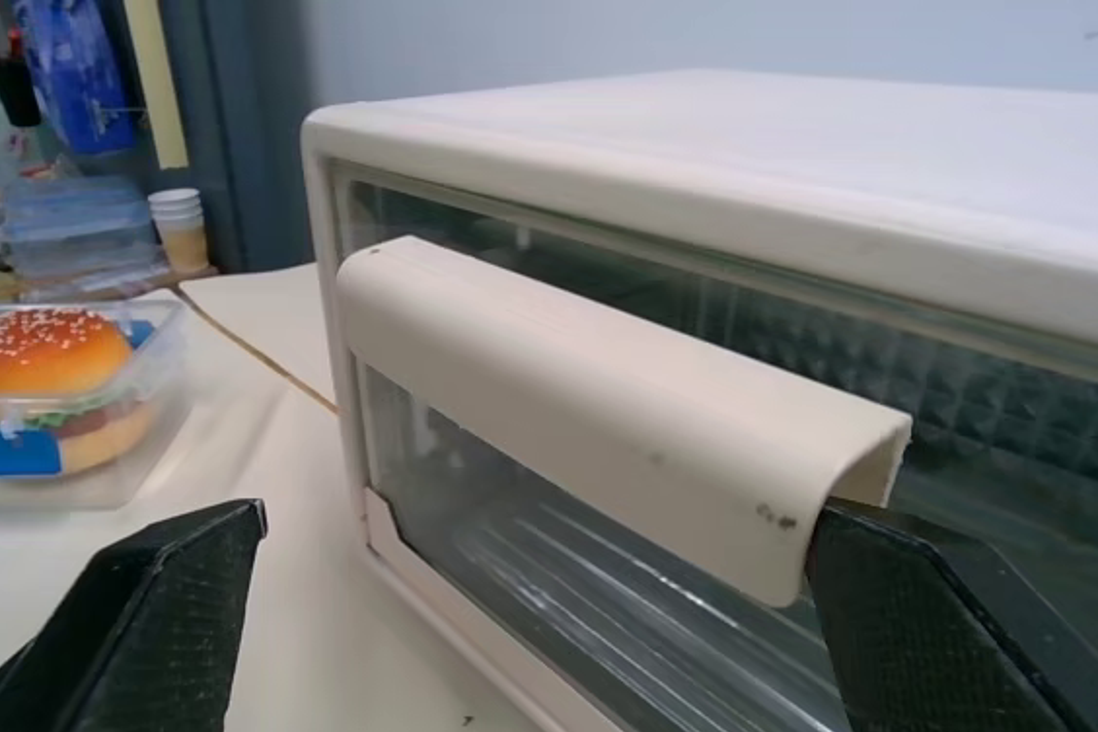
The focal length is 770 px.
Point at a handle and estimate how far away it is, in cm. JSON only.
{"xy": [604, 409], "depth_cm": 12.6}
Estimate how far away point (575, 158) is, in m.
0.16
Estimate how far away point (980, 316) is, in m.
0.11
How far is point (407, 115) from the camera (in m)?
0.21
